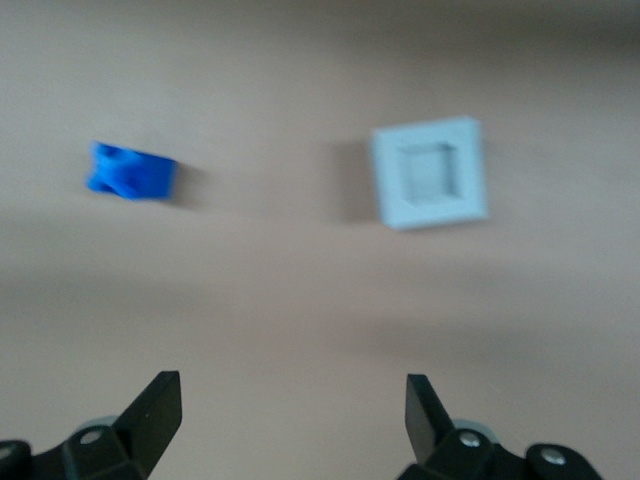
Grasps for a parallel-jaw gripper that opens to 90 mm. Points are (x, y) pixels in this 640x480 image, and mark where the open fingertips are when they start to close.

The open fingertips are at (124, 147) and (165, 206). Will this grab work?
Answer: No

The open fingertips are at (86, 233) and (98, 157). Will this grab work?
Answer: No

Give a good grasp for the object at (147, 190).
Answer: [[124, 201], [134, 144]]

